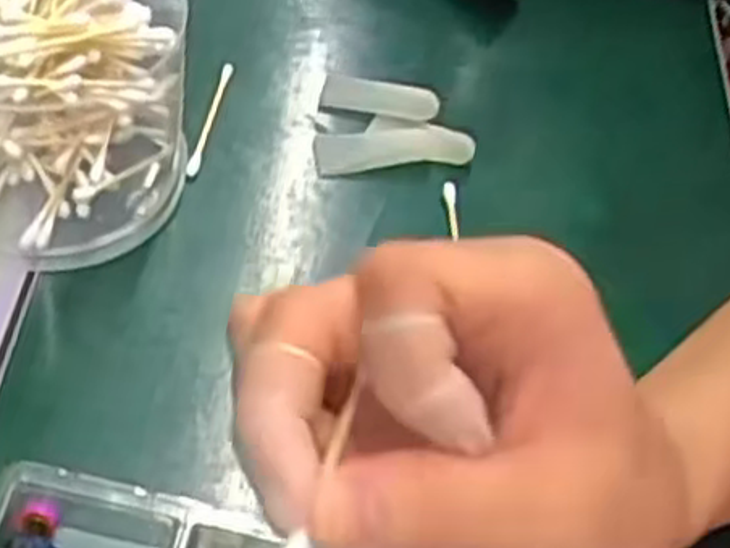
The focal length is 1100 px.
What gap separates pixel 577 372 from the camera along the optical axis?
10.04 inches

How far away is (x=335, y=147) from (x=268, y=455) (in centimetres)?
26.7

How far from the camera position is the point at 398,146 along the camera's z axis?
1.572 ft

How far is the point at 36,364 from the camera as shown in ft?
1.251

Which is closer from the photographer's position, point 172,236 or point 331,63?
point 172,236

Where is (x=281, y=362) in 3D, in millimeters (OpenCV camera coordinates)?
(-18, 19, 240)

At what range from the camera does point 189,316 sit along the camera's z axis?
41.6 centimetres

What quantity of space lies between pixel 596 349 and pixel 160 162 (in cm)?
24.3

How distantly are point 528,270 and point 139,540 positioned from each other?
0.567 ft

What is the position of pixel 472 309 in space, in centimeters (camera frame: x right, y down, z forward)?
(2.3, 0.8, 24.0)

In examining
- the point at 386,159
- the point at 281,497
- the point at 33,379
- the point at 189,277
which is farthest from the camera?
the point at 386,159

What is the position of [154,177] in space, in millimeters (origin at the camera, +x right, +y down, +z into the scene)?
(-88, -40, 453)

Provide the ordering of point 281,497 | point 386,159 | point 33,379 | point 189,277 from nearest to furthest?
point 281,497, point 33,379, point 189,277, point 386,159

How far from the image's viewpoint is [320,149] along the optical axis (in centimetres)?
48.1

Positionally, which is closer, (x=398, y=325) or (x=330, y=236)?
(x=398, y=325)

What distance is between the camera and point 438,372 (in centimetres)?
23.6

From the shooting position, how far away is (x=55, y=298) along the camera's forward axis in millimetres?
403

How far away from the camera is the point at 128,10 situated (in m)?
0.431

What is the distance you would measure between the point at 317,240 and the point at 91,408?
0.120 metres

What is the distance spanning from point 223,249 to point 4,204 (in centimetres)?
8.8

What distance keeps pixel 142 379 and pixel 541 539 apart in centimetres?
19.6

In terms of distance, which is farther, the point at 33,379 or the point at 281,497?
the point at 33,379

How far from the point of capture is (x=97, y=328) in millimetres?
402
